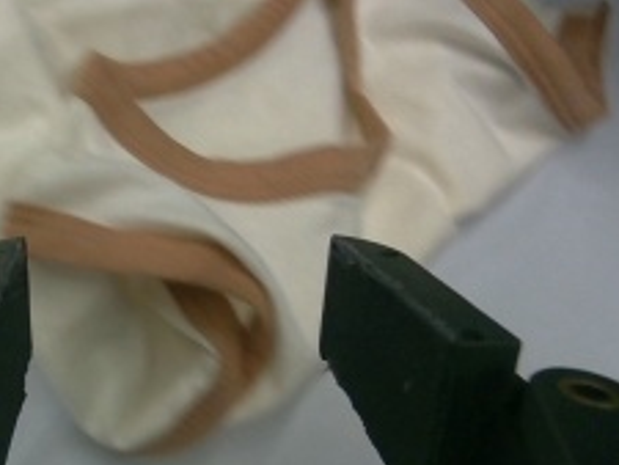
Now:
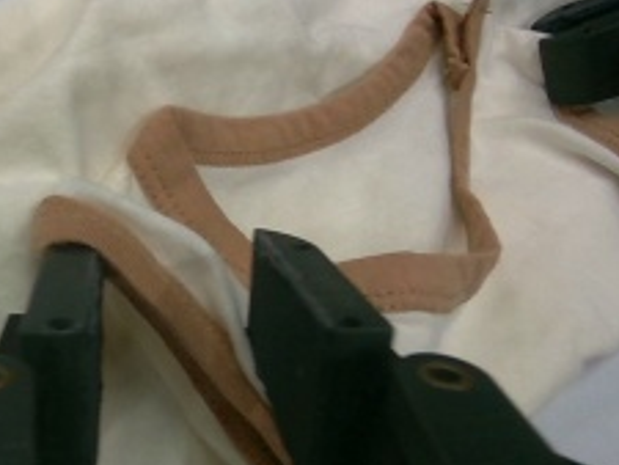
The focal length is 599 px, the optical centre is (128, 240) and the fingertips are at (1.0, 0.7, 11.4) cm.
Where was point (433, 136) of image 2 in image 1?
[323, 48]
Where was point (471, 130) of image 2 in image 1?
[359, 37]
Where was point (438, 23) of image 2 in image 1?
out of view
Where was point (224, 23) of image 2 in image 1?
out of view
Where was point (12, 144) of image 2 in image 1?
out of view
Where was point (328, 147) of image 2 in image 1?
[234, 73]
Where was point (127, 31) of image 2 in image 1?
[37, 7]
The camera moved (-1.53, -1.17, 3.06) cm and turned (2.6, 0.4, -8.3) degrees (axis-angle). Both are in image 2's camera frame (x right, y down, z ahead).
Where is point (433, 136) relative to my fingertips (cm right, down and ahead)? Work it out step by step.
Same point in image 1: (323, 48)
Lens distortion: small
With the camera's turn undone = (323, 48) rotated by (-2.6, -0.4, 8.3) degrees = (339, 107)
Disparity in x = 339 - 433 = -94 px
Pixels from centre = 339 - 128 = 211 px
Depth = (focal length · move right - pixels from centre · move ahead) / disparity = (599 · (-1.53) - 211 · 3.06) / (-94) = (-916.47 - 645.66) / (-94) = -1562.13 / (-94) = 16.6 cm
Right of the camera = (x - centre x) · depth / focal length = (433 - 128) · 16.6 / 599 = 8.5 cm
Down from the camera = (y - centre y) · depth / focal length = (136 - 240) · 16.6 / 599 = -2.9 cm
From the fingertips = (right, down, depth) - fingertips = (8.5, -2.9, 16.6) - (1.0, 0.7, 11.4) = (7.5, -3.6, 5.2) cm
Would closing now pinch that exact spot? no
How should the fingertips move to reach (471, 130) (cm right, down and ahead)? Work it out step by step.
Same point in image 1: (359, 37)
Lens distortion: small
With the camera's turn undone = (359, 37) rotated by (-2.6, -0.4, 8.3) degrees = (376, 102)
Disparity in x = 376 - 471 = -95 px
Pixels from centre = 376 - 128 = 248 px
Depth = (focal length · move right - pixels from centre · move ahead) / disparity = (599 · (-1.53) - 248 · 3.06) / (-95) = (-916.47 - 758.88) / (-95) = -1675.35 / (-95) = 17.6 cm
Right of the camera = (x - centre x) · depth / focal length = (471 - 128) · 17.6 / 599 = 10.1 cm
Down from the camera = (y - centre y) · depth / focal length = (130 - 240) · 17.6 / 599 = -3.2 cm
From the fingertips = (right, down, depth) - fingertips = (10.1, -3.2, 17.6) - (1.0, 0.7, 11.4) = (9.1, -3.9, 6.2) cm
Would closing now pinch that exact spot? no
